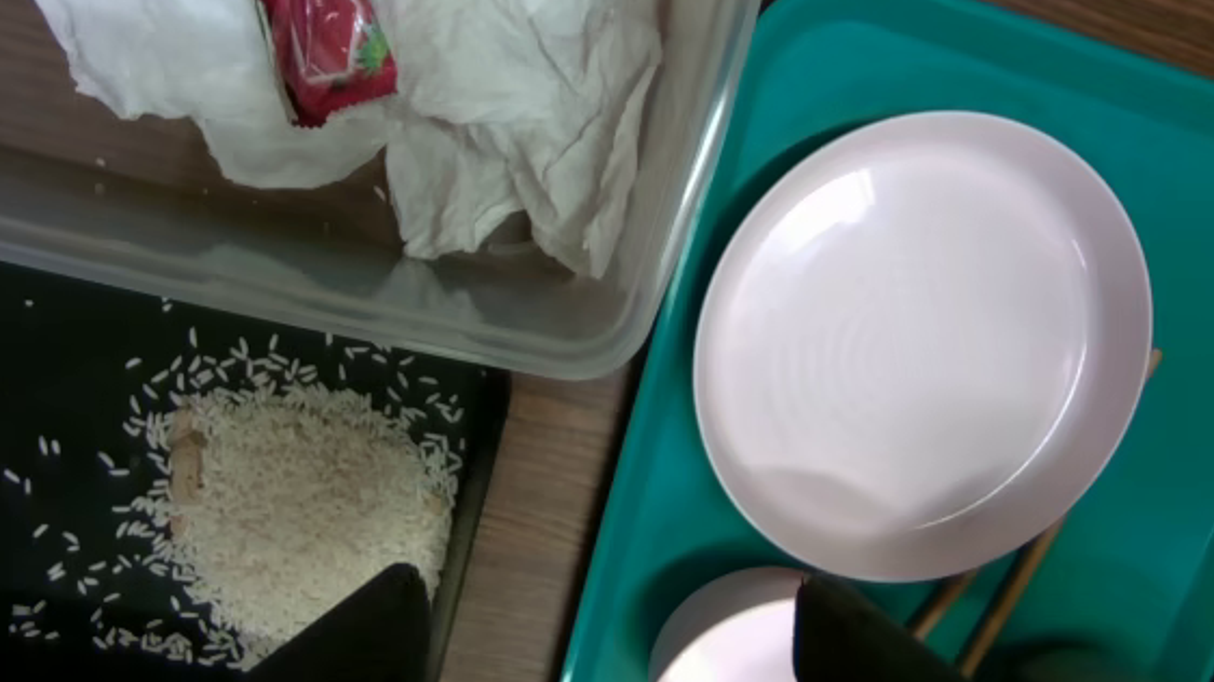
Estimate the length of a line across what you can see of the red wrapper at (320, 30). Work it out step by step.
Physical span ~ 3.2 cm
Endpoints: (275, 46), (372, 14)
Span in pixels = sqrt((372 - 275)**2 + (46 - 14)**2) = 102 px
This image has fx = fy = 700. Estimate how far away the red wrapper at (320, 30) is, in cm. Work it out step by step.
Depth = focal length * physical span / span in pixels = 700 * 3.2 / 102 = 22.0 cm
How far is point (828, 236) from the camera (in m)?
0.28
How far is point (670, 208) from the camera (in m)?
0.18
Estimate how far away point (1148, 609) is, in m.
0.33
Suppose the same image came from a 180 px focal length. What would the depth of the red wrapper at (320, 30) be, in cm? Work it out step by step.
Depth = focal length * physical span / span in pixels = 180 * 3.2 / 102 = 5.6 cm
